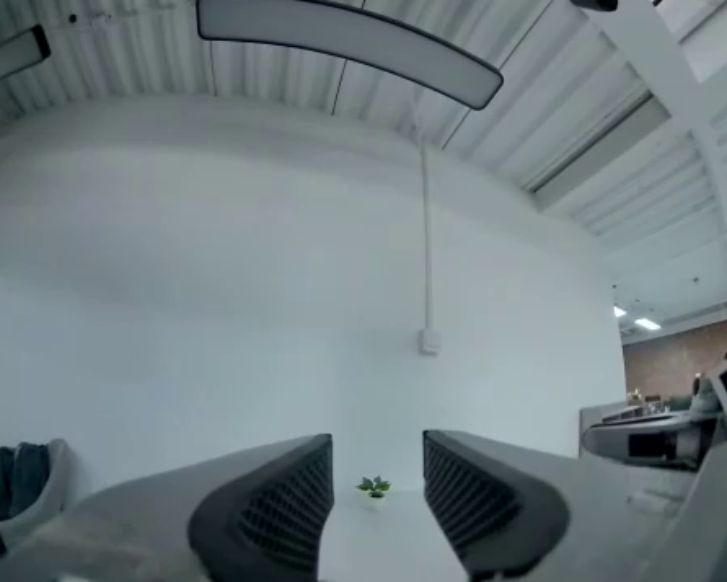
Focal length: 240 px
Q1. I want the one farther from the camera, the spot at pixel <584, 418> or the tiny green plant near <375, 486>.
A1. The spot at pixel <584, 418>.

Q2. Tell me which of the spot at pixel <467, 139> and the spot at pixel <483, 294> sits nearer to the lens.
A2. The spot at pixel <483, 294>.

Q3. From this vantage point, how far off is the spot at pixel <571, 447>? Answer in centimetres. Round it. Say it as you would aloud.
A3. One hundred centimetres.

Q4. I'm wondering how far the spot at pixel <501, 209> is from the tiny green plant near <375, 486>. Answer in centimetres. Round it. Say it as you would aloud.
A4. One hundred sixty-two centimetres.

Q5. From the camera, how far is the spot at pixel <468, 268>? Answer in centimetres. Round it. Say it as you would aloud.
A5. One hundred sixteen centimetres.

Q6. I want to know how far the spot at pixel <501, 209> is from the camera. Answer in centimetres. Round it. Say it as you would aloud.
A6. One hundred forty-two centimetres.

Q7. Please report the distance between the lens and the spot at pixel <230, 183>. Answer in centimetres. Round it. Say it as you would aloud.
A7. Ninety-five centimetres.

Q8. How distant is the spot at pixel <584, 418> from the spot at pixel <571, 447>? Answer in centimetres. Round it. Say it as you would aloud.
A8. Nineteen centimetres.

